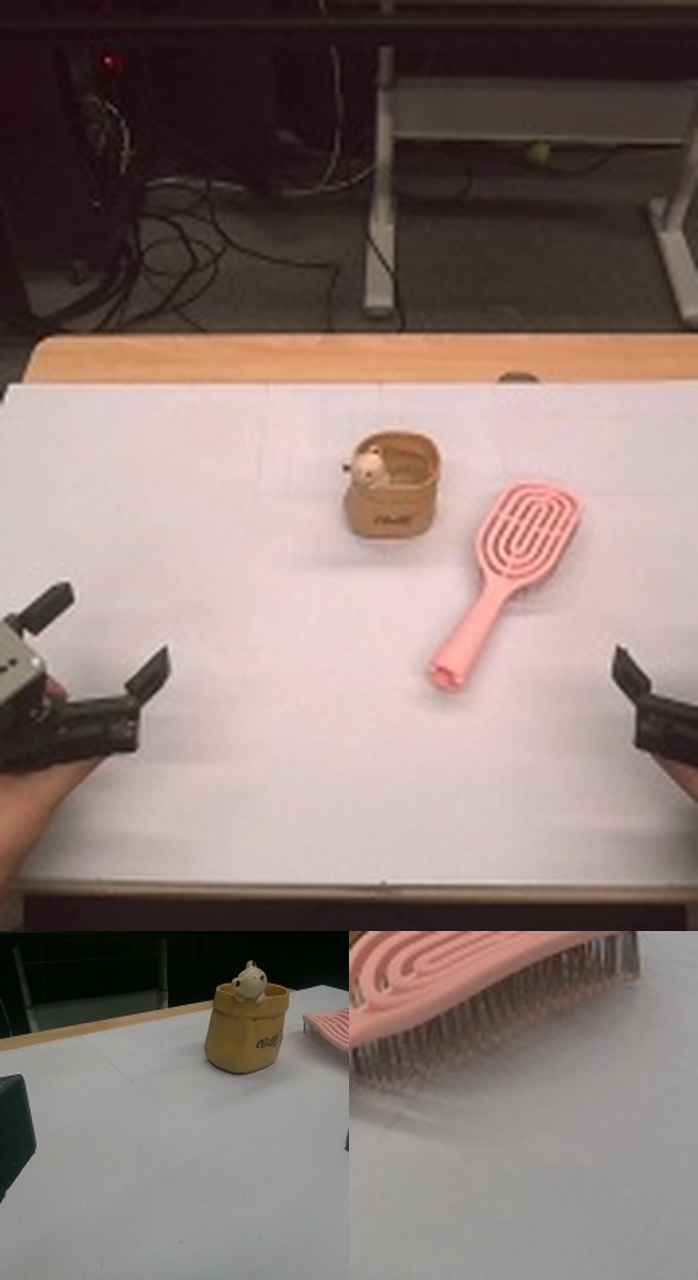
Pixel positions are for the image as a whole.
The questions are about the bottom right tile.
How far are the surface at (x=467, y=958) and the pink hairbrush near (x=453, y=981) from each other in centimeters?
Around 1.5 cm, point to point.
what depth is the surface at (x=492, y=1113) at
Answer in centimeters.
The surface at (x=492, y=1113) sits about 22.1 cm away.
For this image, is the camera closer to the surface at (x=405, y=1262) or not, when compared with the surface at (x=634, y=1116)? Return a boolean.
true
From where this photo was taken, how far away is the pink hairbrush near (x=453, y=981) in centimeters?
It's roughly 21.7 cm from the lens.
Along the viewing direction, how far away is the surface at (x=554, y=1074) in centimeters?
I'd say 23.5 cm.
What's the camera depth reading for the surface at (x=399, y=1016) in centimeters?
Maybe 21.3 cm.
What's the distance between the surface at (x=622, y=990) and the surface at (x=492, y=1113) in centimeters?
Around 8.6 cm, point to point.
